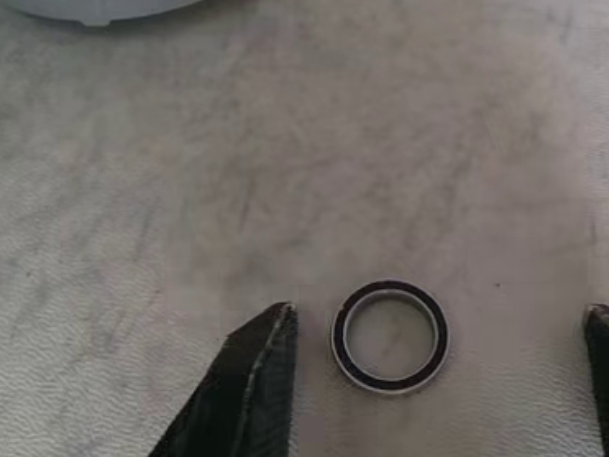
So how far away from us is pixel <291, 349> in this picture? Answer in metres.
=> I'd say 0.108 metres.
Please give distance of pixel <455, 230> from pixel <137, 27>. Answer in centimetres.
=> They're about 8.4 centimetres apart.
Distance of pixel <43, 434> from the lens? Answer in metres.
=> Its depth is about 0.110 metres.
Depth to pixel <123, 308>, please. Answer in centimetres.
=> Roughly 11.8 centimetres from the viewpoint.
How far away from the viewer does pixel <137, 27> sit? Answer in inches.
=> About 5.8 inches from the camera.
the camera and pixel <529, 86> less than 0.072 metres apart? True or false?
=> False
